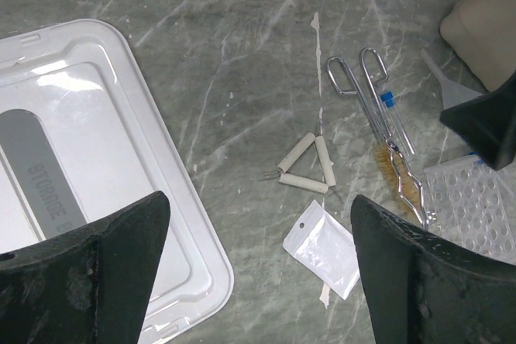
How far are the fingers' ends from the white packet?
~217mm

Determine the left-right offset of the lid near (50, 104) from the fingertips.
183mm left

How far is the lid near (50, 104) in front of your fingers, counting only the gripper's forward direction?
~131mm

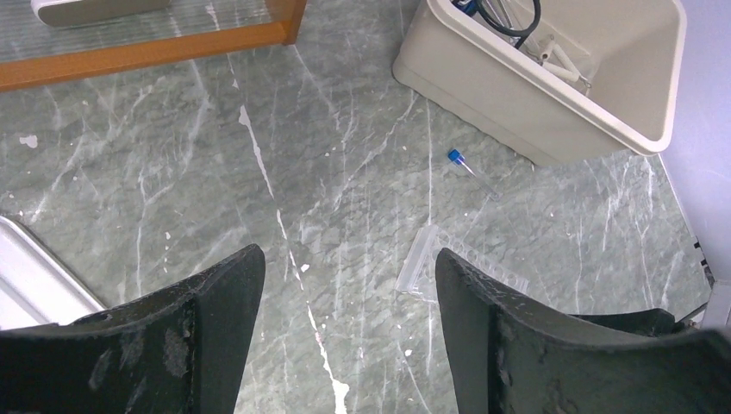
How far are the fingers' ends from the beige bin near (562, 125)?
~333mm

